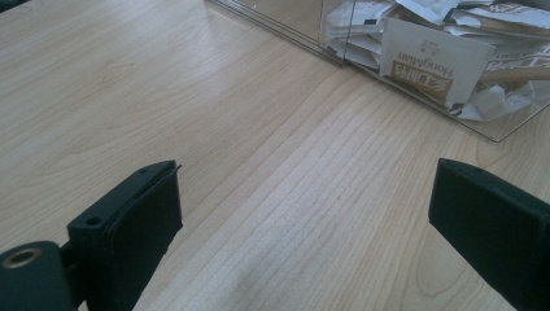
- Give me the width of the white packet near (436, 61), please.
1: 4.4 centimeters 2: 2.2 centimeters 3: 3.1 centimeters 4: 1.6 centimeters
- 1
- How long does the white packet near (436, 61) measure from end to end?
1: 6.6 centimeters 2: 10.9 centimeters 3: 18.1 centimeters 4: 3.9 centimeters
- 1
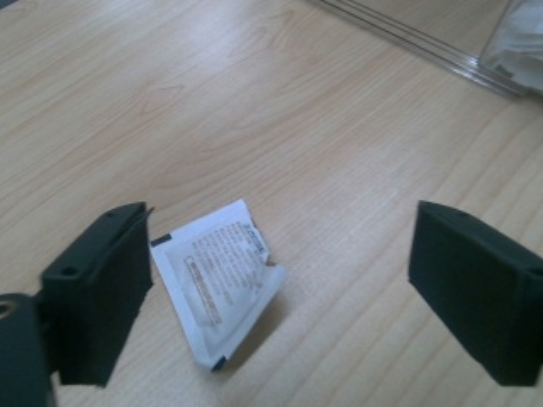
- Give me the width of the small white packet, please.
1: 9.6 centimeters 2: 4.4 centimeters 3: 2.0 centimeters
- 2
